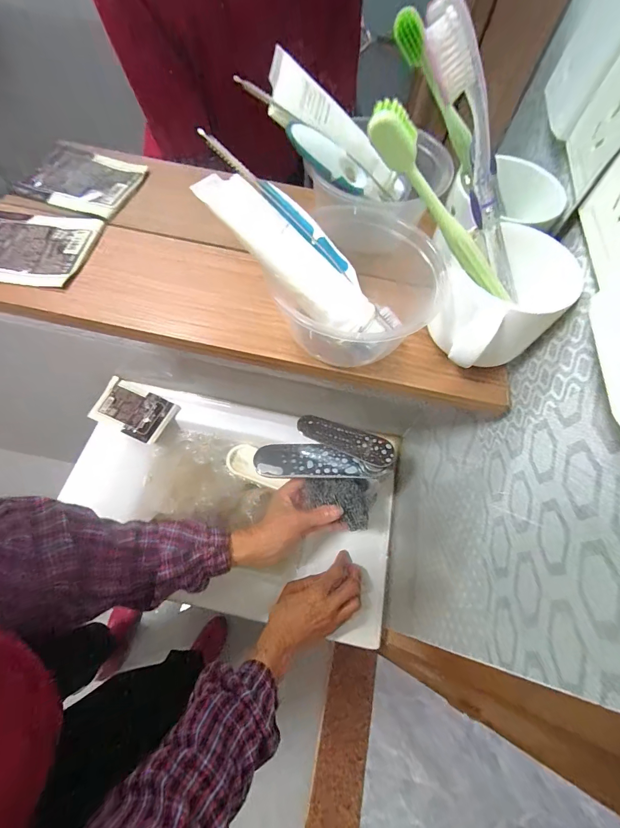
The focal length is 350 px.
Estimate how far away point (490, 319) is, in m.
0.206
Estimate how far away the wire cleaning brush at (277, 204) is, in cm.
21.4
